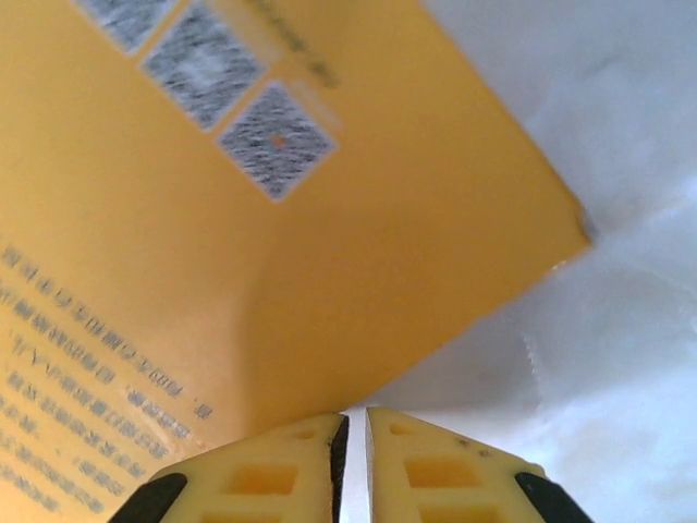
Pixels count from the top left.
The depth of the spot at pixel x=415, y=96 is 7.3 centimeters.
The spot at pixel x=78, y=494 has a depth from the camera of 10.5 centimeters.
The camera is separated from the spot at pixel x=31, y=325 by 9.1 centimeters.
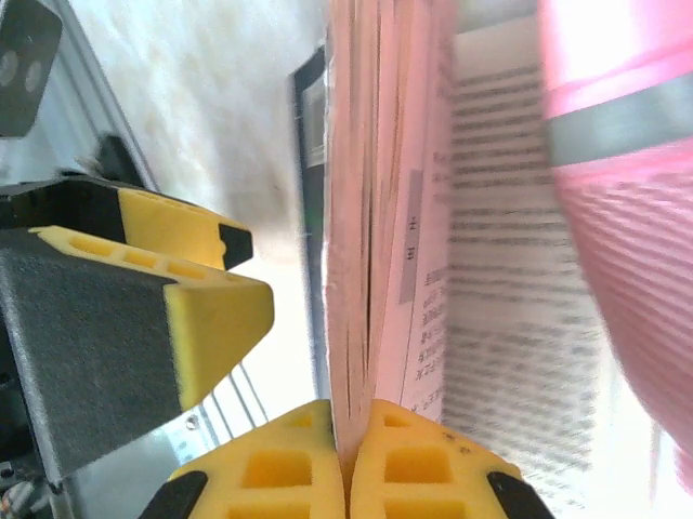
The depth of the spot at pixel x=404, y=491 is 5.9 centimeters.
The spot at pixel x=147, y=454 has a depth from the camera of 37.5 centimeters.
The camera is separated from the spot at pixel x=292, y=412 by 8.4 centimeters.
